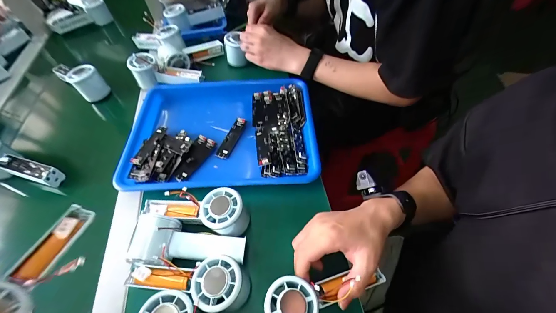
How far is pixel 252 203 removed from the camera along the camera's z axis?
38.7 centimetres

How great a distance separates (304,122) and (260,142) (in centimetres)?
9.1

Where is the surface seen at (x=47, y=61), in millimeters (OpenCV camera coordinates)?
(-735, -301, 774)

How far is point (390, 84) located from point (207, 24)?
1.697 ft

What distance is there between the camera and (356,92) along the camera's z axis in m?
0.501

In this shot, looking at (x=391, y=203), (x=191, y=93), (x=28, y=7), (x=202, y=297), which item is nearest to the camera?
(x=202, y=297)

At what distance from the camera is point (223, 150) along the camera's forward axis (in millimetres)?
439

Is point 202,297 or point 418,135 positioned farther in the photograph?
point 418,135

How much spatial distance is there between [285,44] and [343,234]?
38.5 centimetres

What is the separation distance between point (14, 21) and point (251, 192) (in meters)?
0.903

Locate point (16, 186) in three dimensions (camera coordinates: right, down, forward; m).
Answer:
(-0.490, 0.057, 0.456)

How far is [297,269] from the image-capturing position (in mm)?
291

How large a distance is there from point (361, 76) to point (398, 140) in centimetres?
31.6

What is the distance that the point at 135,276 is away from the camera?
0.995 ft

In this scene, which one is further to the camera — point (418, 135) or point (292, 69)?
point (418, 135)

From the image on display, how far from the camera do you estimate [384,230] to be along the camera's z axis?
30.8cm

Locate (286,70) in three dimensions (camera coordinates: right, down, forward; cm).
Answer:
(1.9, -18.5, 52.4)

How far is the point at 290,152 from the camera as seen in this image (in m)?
0.428

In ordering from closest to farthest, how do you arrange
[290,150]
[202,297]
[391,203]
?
[202,297] → [391,203] → [290,150]

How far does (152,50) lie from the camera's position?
633 mm

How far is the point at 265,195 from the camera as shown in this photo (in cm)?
39.6

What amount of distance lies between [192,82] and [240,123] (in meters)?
0.152

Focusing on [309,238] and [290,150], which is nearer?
[309,238]
